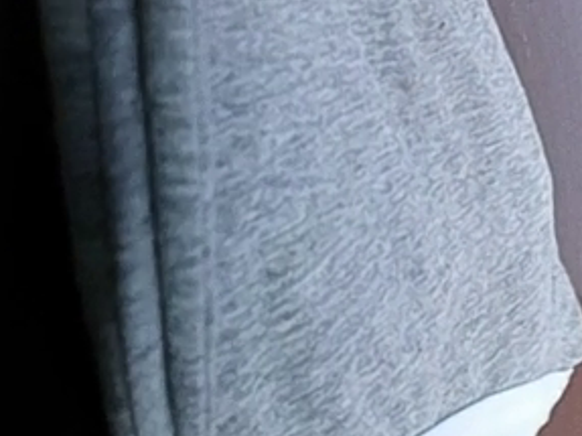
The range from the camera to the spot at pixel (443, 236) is 15.7 cm.
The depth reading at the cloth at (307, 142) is 12.1 cm.
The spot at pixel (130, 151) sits 8.4 cm from the camera.
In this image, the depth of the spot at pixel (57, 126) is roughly 8.4 cm.
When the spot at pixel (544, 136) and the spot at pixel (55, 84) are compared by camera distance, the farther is the spot at pixel (544, 136).
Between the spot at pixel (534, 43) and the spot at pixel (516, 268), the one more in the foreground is the spot at pixel (516, 268).
